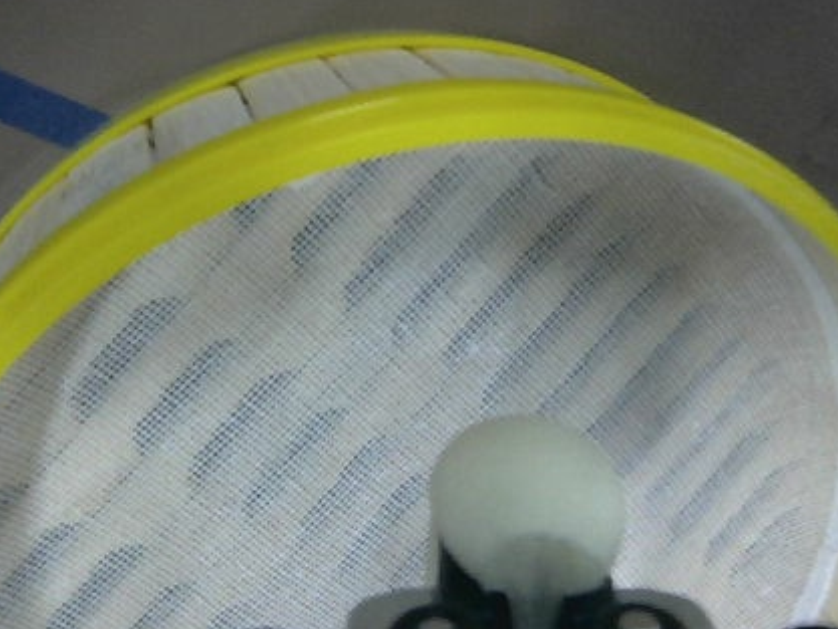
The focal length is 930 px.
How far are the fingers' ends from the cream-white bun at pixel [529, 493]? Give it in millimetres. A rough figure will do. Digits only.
28

